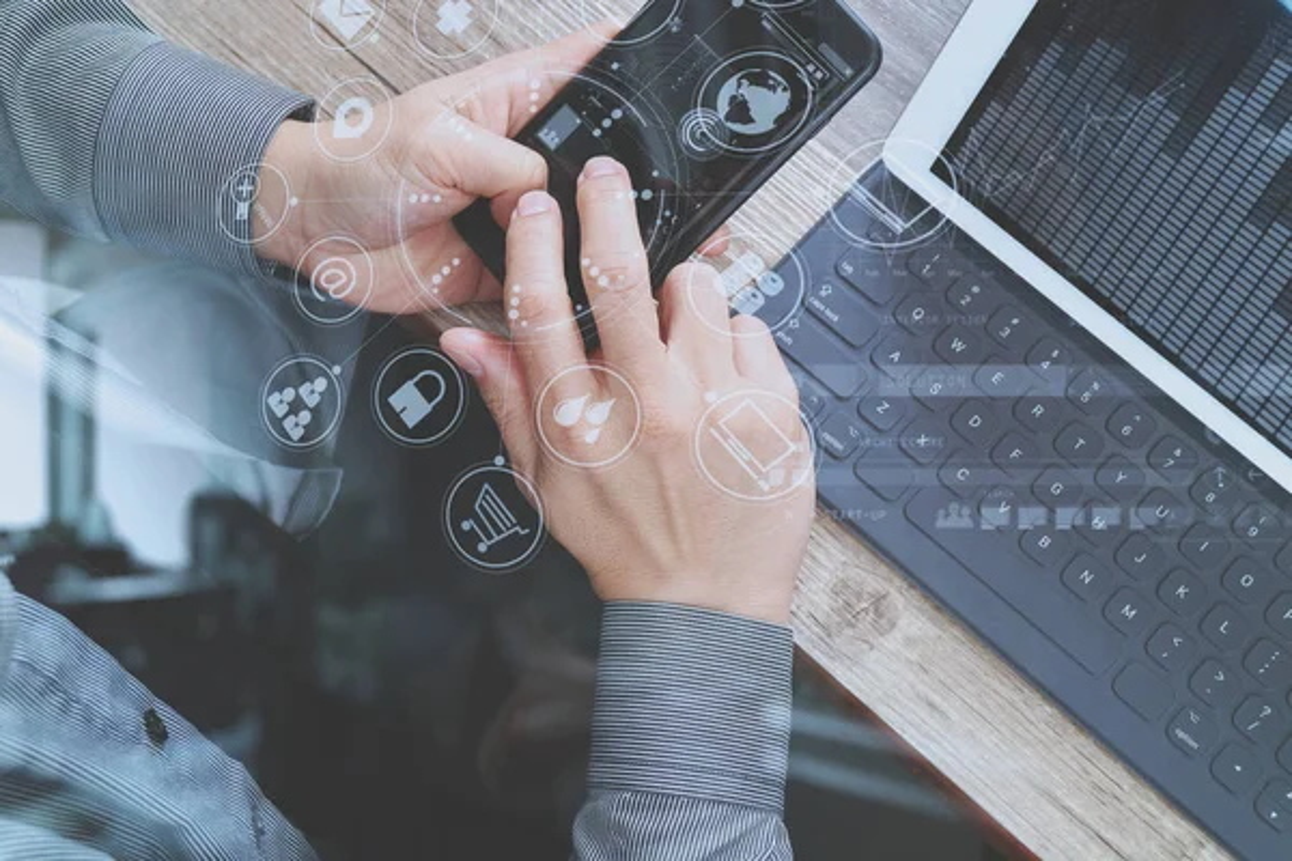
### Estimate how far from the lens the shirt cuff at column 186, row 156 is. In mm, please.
414

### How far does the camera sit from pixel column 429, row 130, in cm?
39.9

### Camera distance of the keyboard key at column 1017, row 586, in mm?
384

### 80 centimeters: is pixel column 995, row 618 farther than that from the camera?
Nope

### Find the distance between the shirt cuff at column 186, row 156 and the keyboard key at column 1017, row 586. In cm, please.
31.7

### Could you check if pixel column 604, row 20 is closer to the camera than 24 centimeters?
Nope

